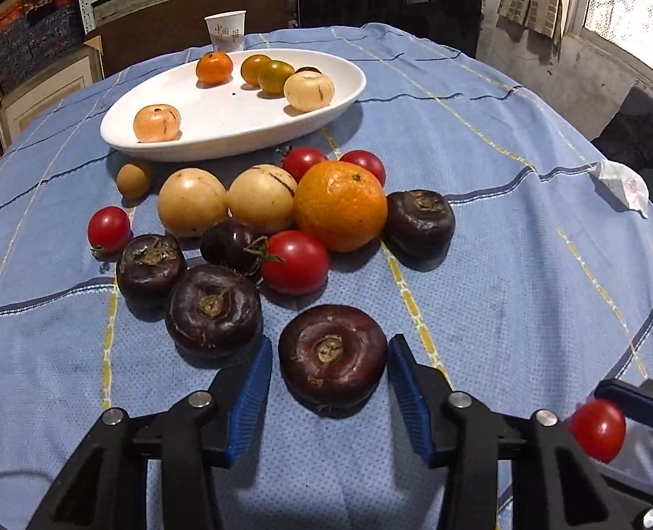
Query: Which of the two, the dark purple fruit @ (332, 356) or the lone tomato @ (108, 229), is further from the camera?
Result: The lone tomato is more distant.
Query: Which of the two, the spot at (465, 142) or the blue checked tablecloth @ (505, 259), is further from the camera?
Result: The spot at (465, 142) is more distant.
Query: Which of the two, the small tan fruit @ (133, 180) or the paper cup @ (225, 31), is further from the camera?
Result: The paper cup is more distant.
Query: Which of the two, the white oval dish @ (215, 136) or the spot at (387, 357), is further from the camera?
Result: The white oval dish @ (215, 136) is more distant.
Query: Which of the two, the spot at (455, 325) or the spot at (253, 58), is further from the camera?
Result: The spot at (253, 58) is more distant.
